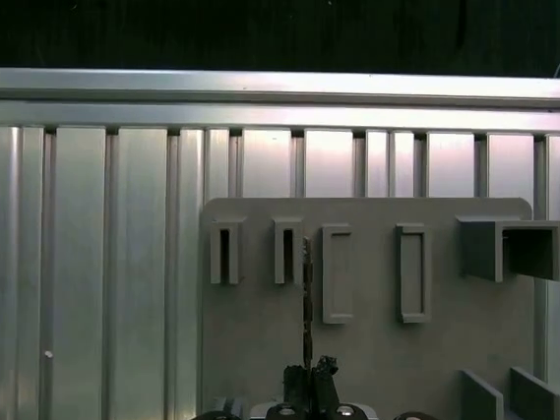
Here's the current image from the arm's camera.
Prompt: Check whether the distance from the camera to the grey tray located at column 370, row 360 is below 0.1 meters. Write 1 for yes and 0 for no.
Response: 0

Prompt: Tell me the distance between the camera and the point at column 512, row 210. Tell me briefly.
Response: 0.246 meters from the camera.

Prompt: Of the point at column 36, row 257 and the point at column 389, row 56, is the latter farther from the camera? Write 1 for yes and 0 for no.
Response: 1

